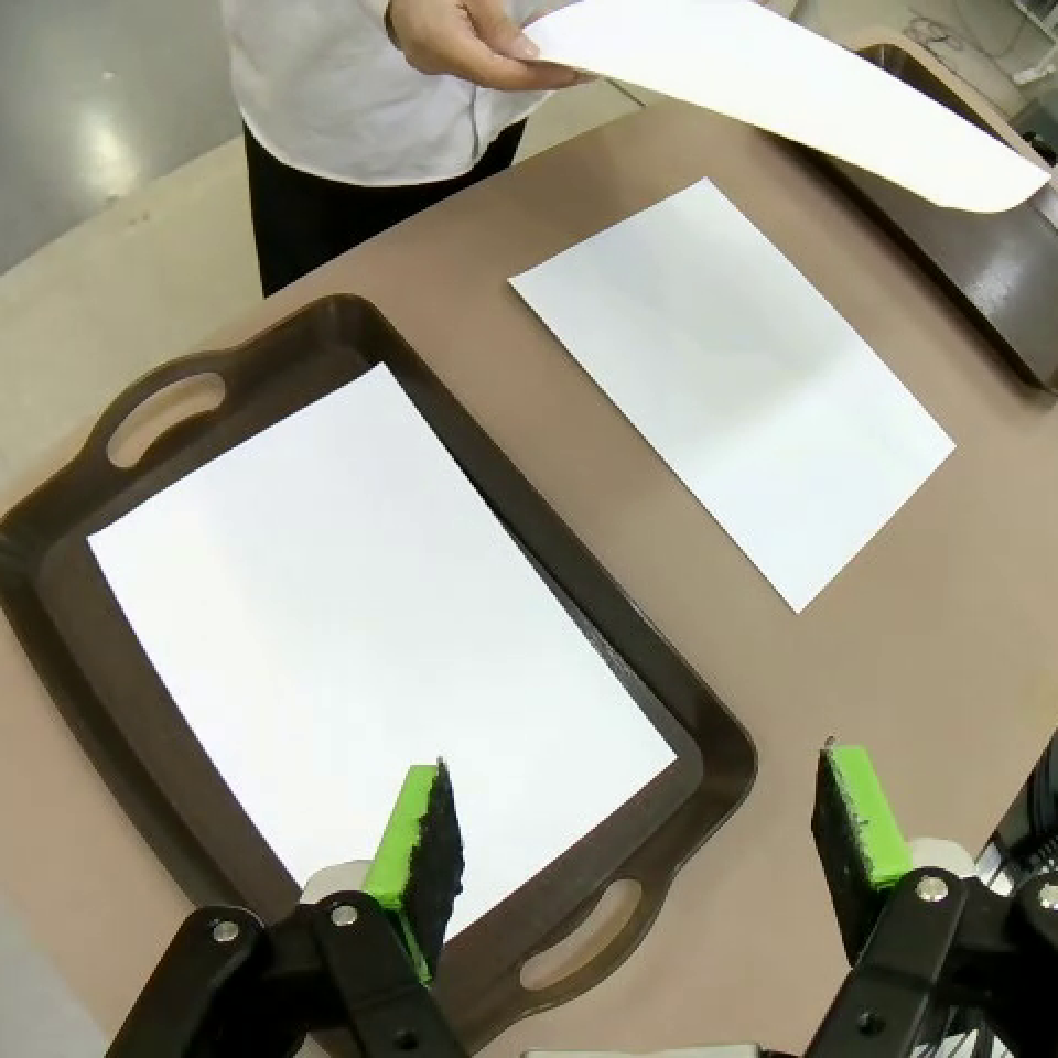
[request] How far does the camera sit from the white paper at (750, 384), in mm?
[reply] The camera is 548 millimeters from the white paper at (750, 384).
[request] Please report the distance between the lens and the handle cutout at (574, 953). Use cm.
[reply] Looks like 39.3 centimeters.
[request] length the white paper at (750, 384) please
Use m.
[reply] My estimate is 0.293 meters.
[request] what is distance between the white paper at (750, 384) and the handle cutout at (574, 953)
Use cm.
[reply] Somewhere around 38.7 centimeters.
